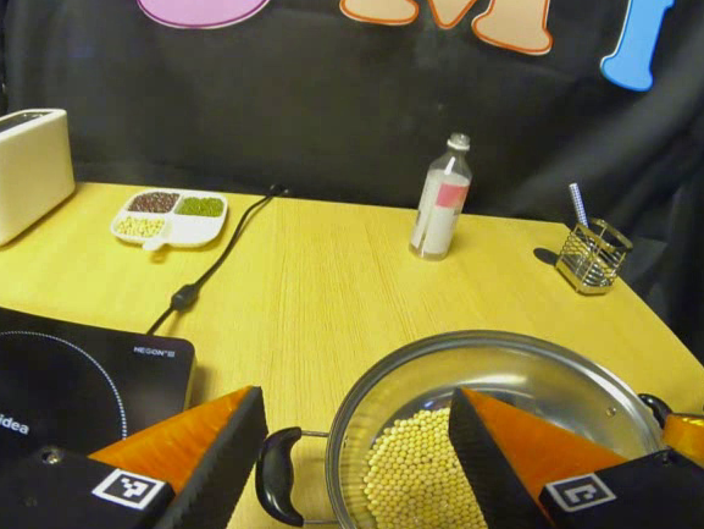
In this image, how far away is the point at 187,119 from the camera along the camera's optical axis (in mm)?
578

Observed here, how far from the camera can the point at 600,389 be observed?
0.870ft

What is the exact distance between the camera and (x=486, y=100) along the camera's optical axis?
54.9 centimetres

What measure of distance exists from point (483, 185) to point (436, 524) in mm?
609

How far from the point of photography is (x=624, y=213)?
2.258 feet

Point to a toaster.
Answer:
(6, 172)

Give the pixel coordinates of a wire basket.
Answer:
(593, 254)

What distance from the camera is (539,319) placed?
1.467ft

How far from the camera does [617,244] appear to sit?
514 mm

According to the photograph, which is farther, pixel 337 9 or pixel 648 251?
pixel 648 251

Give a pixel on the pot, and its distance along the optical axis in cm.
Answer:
[555,370], 28.7 cm

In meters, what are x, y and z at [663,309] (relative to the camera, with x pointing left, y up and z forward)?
(-0.797, -0.154, 0.766)

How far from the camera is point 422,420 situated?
0.889 feet

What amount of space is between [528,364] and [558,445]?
21.3cm

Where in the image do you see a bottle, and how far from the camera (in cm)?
(442, 211), 49.3 cm

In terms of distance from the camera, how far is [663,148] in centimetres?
57.2

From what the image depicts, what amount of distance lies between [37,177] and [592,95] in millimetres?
914

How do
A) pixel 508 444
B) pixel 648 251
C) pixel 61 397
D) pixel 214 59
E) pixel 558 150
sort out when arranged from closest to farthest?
pixel 508 444 → pixel 61 397 → pixel 214 59 → pixel 558 150 → pixel 648 251

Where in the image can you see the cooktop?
[31, 383]

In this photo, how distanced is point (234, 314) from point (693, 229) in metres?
0.964

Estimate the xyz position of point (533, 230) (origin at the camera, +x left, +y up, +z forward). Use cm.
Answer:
(-33.4, 6.7, 66.1)

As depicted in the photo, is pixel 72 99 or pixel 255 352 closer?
pixel 255 352
